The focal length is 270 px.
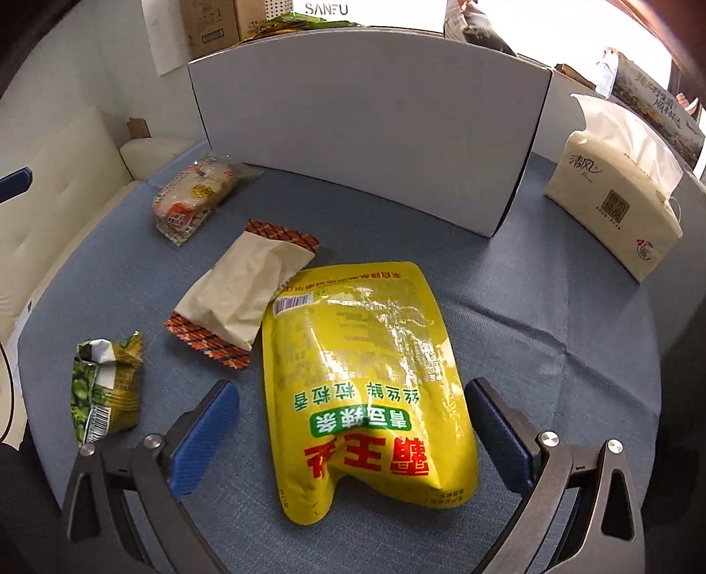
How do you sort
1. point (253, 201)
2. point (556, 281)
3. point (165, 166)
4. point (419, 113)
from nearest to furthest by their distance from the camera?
point (419, 113), point (556, 281), point (253, 201), point (165, 166)

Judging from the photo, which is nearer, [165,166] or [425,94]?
[425,94]

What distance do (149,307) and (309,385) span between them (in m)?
0.130

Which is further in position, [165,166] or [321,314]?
[165,166]

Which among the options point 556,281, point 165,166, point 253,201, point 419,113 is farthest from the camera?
point 165,166

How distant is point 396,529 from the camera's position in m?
0.083

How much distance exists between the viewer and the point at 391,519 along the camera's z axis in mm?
85

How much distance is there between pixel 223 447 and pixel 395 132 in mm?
194

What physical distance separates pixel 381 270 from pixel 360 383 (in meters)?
0.071

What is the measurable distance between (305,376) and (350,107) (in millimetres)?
157

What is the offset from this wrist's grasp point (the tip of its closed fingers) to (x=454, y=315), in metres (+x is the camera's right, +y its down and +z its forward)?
(0.055, -0.031, 0.005)

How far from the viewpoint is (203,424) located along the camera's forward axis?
0.078 metres

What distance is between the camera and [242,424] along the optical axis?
10.9 cm

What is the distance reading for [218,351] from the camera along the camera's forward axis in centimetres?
11.9

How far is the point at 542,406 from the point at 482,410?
2.01 inches

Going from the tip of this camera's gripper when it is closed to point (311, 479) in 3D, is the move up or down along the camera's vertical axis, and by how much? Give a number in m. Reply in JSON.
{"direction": "down", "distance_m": 0.022}

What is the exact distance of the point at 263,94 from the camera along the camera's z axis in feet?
0.502

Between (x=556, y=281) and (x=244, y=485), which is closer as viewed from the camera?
(x=244, y=485)

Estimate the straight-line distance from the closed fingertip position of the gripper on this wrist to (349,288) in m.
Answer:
0.045

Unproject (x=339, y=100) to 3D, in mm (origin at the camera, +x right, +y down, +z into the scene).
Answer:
(-5, -130, 137)

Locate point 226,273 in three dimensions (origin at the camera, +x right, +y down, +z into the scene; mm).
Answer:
(-63, -17, 131)

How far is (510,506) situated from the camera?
0.081 m

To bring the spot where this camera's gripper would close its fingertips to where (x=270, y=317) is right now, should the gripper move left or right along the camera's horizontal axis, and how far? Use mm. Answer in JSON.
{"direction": "left", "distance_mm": 39}

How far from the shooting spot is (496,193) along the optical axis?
13.4 cm

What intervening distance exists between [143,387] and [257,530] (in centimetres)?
9.8

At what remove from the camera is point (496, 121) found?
10.0cm

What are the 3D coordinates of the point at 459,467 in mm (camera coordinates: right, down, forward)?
(40, 59, 80)
